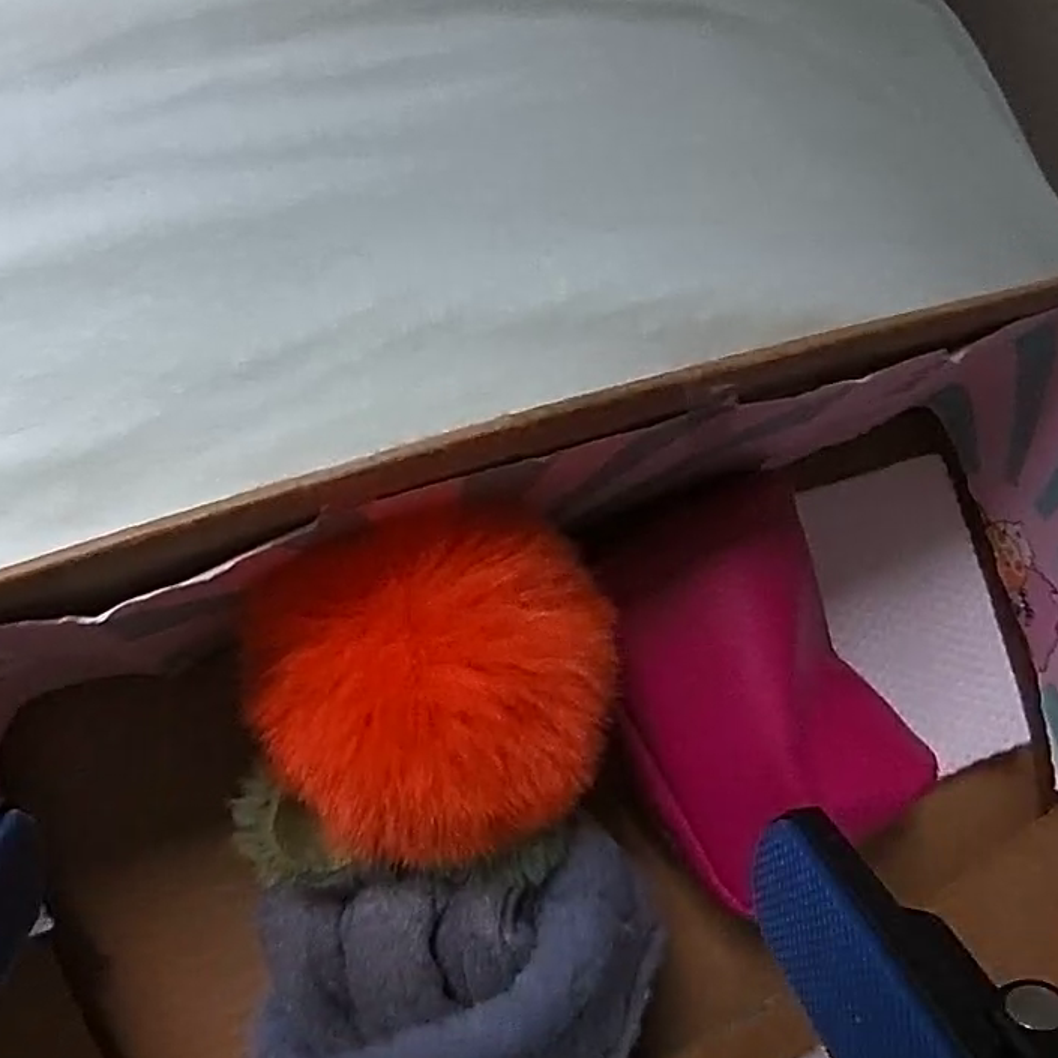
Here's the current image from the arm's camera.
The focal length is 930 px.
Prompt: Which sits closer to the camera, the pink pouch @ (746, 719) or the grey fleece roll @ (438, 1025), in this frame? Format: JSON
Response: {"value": "grey fleece roll"}

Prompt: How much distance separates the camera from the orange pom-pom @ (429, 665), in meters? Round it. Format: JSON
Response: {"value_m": 0.15}

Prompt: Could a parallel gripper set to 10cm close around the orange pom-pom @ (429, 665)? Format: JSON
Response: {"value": true}

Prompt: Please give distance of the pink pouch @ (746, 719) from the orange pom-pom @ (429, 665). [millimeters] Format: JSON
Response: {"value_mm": 82}

